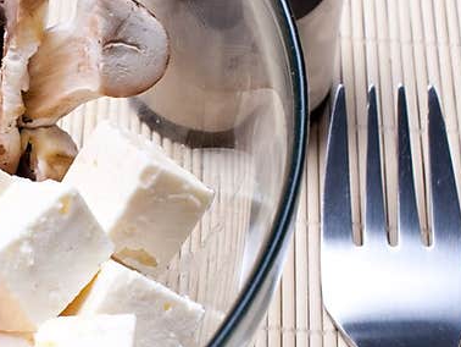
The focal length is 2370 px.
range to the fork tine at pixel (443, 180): 50.2 cm
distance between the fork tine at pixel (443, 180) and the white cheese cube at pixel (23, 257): 11.9 cm
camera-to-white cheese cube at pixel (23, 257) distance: 42.5 cm
